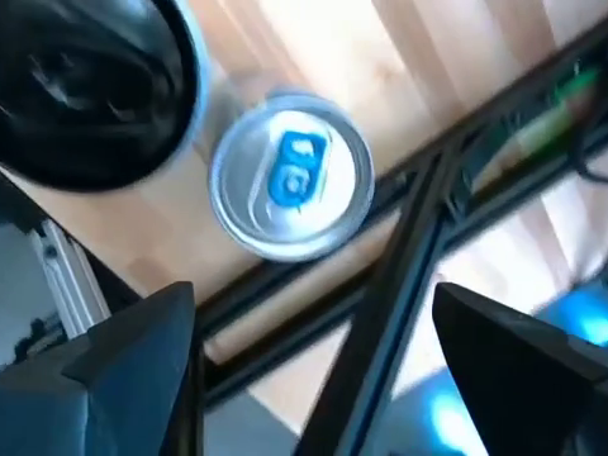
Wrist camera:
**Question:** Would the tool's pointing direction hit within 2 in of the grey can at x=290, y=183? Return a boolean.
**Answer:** True

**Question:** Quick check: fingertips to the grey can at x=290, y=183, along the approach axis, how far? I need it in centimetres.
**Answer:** 2.9 cm

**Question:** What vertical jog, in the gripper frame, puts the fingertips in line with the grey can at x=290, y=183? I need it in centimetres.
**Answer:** Up by 2.5 cm

